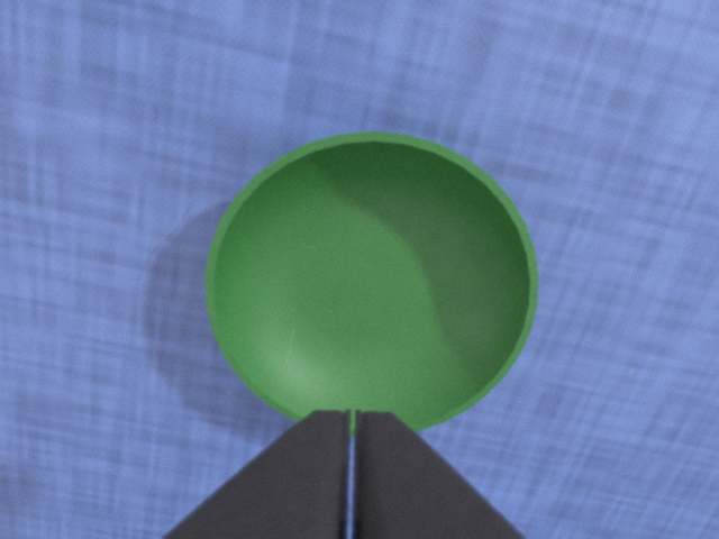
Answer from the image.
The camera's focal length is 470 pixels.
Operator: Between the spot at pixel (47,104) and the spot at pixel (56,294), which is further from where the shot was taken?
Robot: the spot at pixel (56,294)
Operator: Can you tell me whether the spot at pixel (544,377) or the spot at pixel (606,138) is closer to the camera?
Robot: the spot at pixel (606,138)
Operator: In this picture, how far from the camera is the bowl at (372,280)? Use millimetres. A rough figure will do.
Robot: about 186 millimetres
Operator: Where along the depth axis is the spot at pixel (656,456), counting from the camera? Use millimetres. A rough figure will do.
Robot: about 221 millimetres
